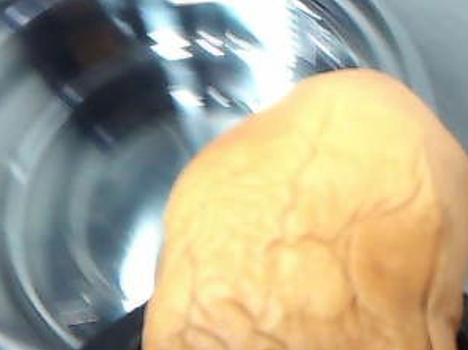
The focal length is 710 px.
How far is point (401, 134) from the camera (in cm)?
10.0
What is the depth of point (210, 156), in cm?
10.5
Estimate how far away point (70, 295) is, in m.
0.380
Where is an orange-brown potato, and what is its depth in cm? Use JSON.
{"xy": [304, 312], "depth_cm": 8.8}
